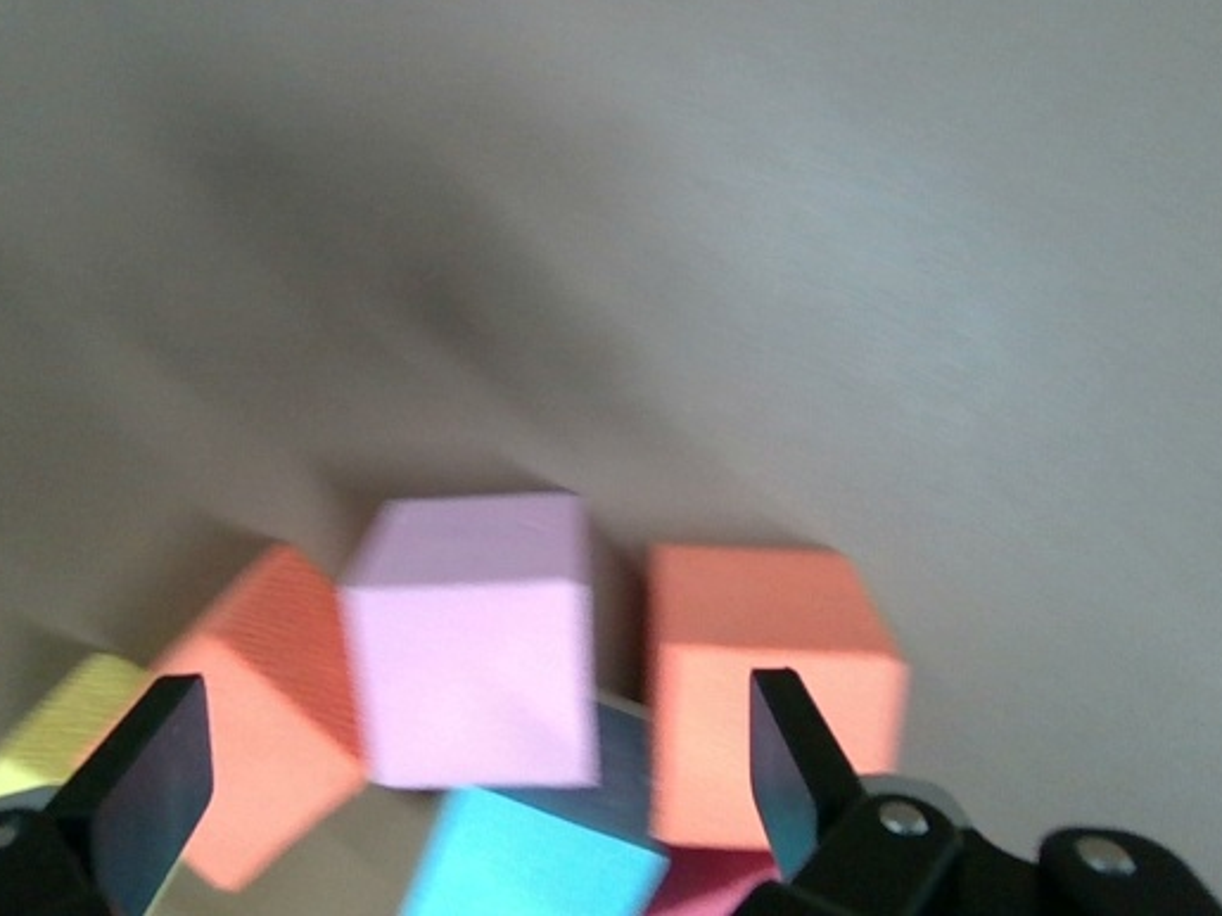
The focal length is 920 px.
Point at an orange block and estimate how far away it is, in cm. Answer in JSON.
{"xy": [264, 649], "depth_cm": 26.1}
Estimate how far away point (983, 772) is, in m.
0.302
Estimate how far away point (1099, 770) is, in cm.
29.9
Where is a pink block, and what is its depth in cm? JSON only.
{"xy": [708, 881], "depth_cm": 27.6}
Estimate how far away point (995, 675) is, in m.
0.294
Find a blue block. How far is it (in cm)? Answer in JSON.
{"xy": [506, 850], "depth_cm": 25.2}
